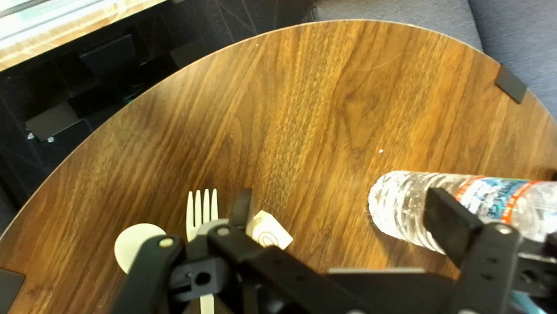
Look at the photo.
The point at [500, 145] and the fork at [194, 224]: which of them is farther from the lens? Tell me briefly.
Answer: My answer is the point at [500, 145].
the depth at the point at [423, 249]? Tell me briefly.
Answer: 33.8 cm from the camera.
Compare the depth of the point at [327, 96] and the point at [179, 216]. Which is farther? Tell me briefly.
Answer: It would be the point at [327, 96].
Give me the depth of the point at [228, 149]. Tell me briefly.
Answer: 26.4 cm or so.
Report the depth value at the point at [102, 152]. Tell me briefly.
Answer: Depth: 23.1 cm.
